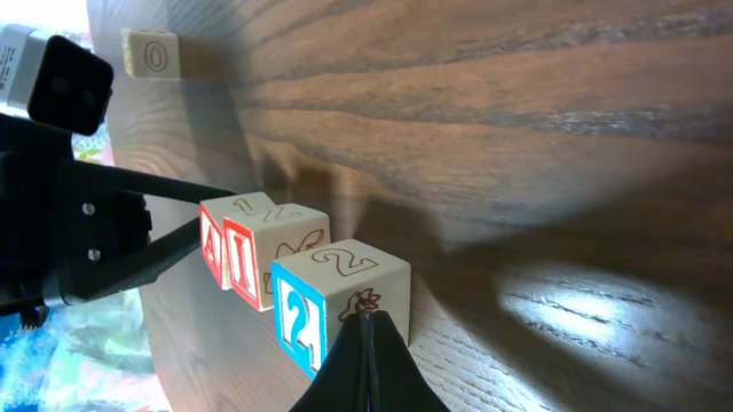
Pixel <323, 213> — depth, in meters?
0.138 m

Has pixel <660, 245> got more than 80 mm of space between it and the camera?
no

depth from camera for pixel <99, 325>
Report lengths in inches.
39.0 in

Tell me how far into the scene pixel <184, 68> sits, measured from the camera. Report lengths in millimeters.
251 mm

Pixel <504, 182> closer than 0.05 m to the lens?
no

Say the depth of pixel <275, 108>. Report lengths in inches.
6.2 in

